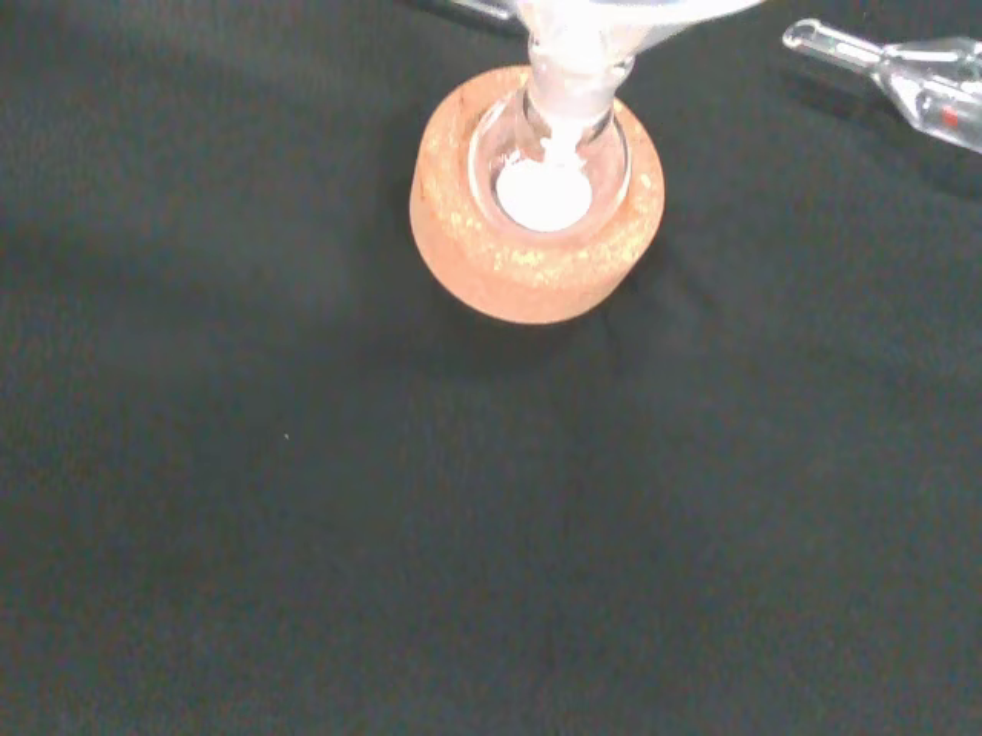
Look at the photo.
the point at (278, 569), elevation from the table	0.000 m.
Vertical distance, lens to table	0.279 m.
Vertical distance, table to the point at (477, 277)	0.019 m.
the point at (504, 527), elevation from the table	0.000 m.
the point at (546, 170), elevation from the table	0.038 m.
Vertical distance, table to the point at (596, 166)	0.039 m.
